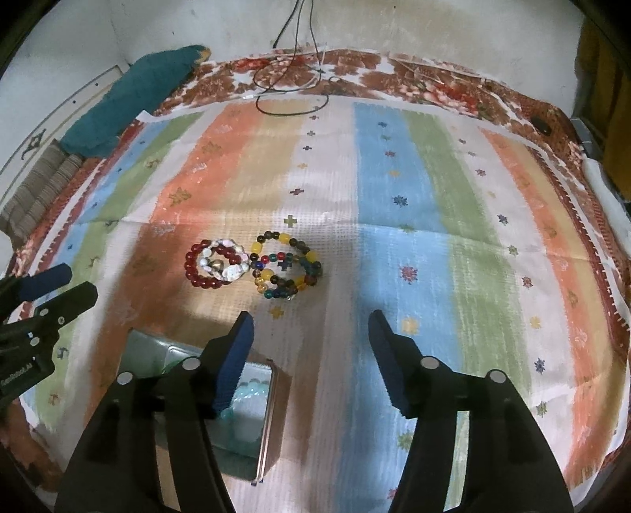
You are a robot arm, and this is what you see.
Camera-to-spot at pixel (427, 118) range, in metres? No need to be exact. About 0.46 m
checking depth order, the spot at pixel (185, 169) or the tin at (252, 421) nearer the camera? The tin at (252, 421)
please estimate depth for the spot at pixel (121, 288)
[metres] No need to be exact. About 0.25 m
